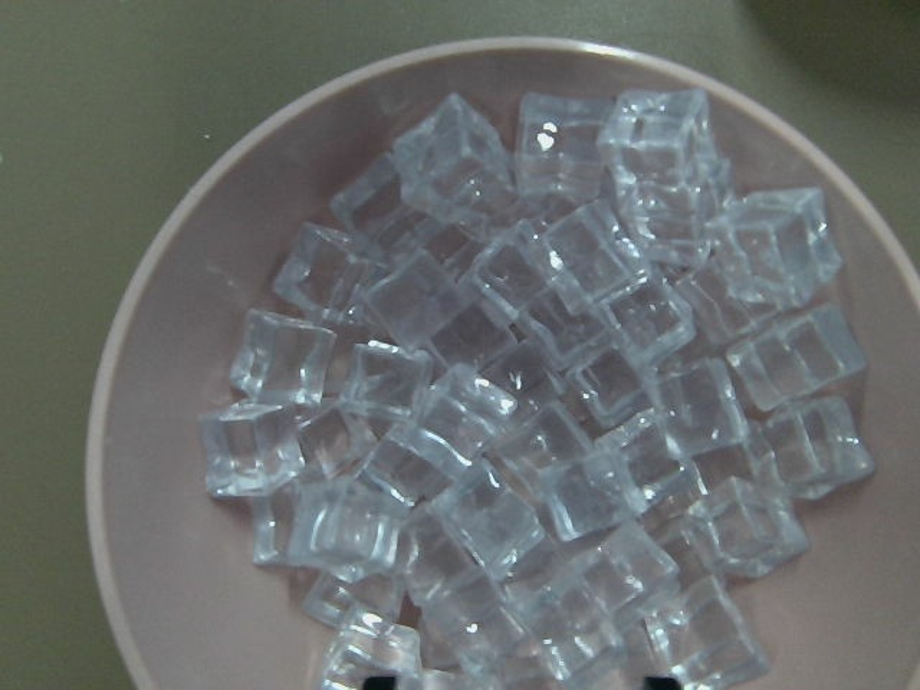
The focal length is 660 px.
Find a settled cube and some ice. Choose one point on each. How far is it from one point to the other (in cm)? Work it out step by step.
Settled cube: at (247, 437), depth ≈ 18.8 cm
Ice: at (557, 158), depth ≈ 18.0 cm
Gap in the image plane ≈ 11.5 cm
Depth gap = 18.8 - 18.0 = 0.8 cm
Straight-line distance = √(gap in the image plane² + depth gap²) = √(11.5² + 0.8²) = 11.5 cm
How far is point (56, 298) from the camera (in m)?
0.255
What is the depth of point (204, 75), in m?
0.263
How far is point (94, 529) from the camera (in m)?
0.149
